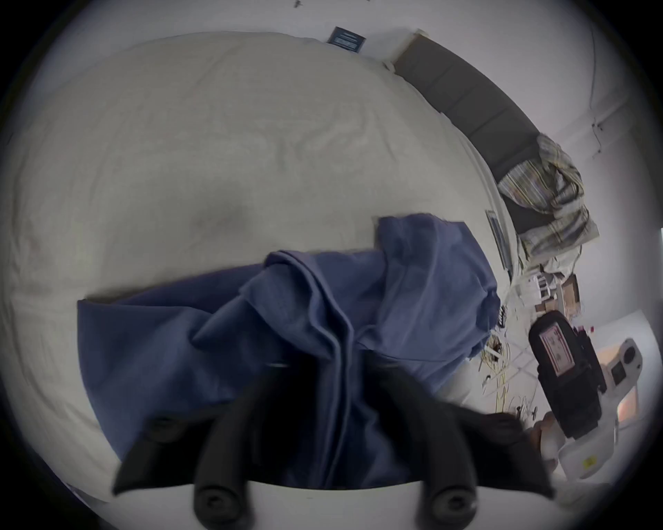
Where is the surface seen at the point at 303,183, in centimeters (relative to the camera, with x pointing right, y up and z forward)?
(-2.7, 7.9, 17.8)

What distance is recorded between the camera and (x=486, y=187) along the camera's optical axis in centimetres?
44.7

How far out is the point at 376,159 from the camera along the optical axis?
241 mm

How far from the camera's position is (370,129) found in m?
0.263

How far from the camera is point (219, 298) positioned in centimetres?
11.6

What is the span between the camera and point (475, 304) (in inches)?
7.51

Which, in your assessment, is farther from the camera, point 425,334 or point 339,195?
point 339,195

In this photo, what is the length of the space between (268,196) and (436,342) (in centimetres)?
20.7

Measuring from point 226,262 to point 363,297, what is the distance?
107 millimetres

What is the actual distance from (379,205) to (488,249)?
0.320m

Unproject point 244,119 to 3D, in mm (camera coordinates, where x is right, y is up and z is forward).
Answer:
(-99, 165, 168)

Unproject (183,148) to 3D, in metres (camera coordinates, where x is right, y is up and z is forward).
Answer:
(-0.141, 0.112, 0.130)

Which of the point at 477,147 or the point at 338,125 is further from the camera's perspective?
the point at 477,147

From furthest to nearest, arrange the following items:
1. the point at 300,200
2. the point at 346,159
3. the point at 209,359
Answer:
1. the point at 346,159
2. the point at 300,200
3. the point at 209,359

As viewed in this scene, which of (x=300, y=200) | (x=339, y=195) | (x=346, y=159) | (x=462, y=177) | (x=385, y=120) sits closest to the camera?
(x=300, y=200)

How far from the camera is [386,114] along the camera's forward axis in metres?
0.316

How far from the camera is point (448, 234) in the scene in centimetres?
19.8

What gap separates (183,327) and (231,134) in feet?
0.608

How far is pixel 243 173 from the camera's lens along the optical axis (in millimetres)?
152

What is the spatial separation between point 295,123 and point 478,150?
27.17 inches

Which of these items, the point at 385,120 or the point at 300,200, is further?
the point at 385,120

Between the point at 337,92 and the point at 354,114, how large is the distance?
73 mm

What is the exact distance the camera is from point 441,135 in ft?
1.376
